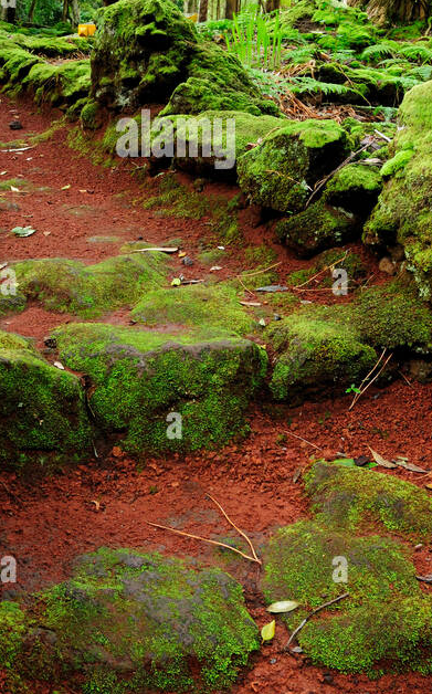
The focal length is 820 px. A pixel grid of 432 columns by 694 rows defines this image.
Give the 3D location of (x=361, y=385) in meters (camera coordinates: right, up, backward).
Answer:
(0.66, -0.15, -3.87)

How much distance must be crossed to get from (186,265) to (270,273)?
54 centimetres

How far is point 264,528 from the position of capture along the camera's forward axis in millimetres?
3276

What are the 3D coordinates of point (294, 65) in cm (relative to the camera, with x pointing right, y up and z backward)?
(74, 262, -736)

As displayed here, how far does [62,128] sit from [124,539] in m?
5.39

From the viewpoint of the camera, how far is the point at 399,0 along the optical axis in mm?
9101

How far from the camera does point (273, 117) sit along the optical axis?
574 centimetres

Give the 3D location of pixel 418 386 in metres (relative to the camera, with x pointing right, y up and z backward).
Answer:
(0.91, -0.15, -3.85)

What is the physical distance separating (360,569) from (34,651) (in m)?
1.11

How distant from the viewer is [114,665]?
2.66m

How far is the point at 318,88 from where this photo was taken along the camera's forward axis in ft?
21.7

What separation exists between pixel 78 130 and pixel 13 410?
4.50 meters

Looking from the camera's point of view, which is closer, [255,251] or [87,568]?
[87,568]

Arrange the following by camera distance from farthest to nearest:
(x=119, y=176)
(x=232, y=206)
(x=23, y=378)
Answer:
(x=119, y=176), (x=232, y=206), (x=23, y=378)

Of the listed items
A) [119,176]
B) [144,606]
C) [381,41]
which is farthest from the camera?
[381,41]

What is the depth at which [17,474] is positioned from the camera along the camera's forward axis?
334 cm

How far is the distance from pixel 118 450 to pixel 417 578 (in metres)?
1.29

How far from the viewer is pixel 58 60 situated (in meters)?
10.6

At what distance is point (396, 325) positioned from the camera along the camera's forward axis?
3960mm

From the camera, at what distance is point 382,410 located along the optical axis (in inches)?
149

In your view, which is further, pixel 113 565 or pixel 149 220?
pixel 149 220

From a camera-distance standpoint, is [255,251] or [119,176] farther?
[119,176]

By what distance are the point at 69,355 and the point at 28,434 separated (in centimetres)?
50
